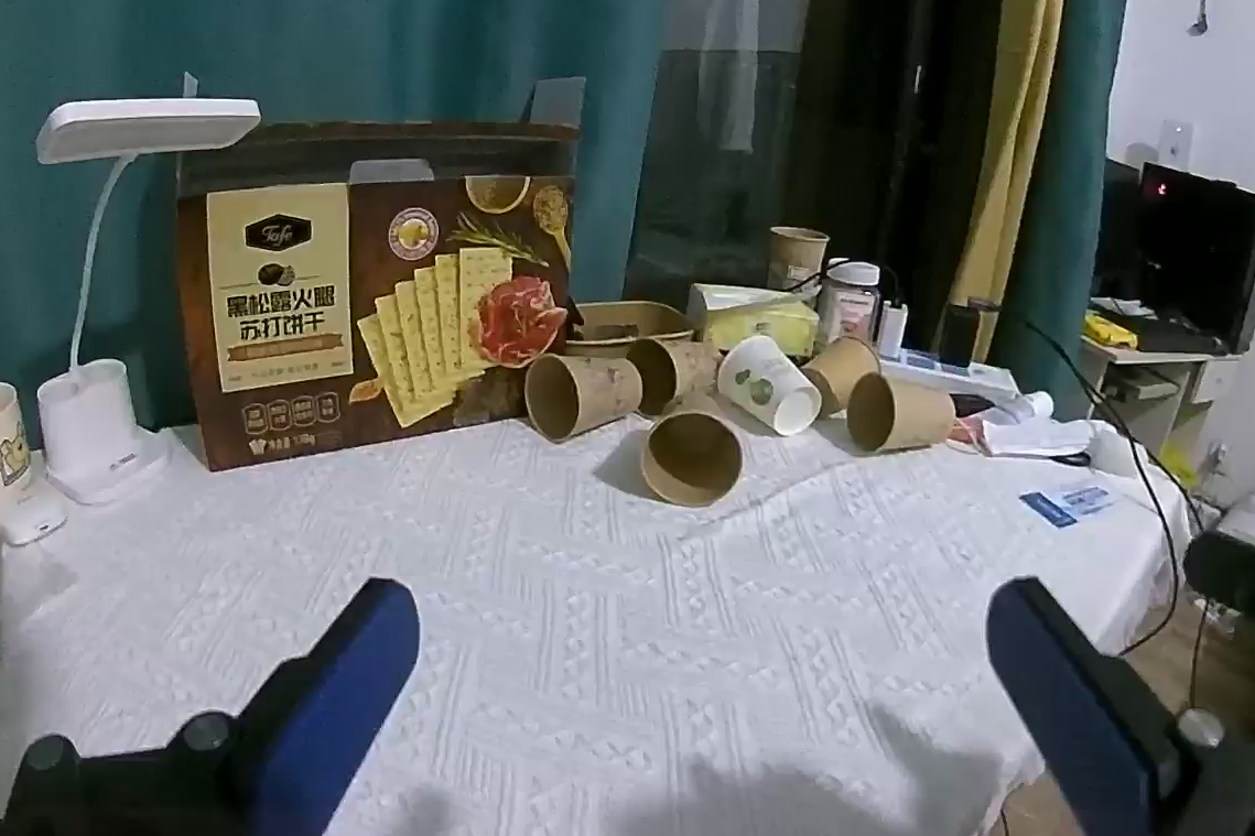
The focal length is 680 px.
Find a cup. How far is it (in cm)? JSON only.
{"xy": [759, 378], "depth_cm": 62.8}
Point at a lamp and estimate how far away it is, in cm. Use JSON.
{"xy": [165, 125], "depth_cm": 27.7}
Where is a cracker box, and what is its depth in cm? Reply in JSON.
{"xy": [374, 279], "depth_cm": 47.5}
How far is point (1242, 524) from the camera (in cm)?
153.9
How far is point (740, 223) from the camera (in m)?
1.544
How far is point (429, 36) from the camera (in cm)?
55.3
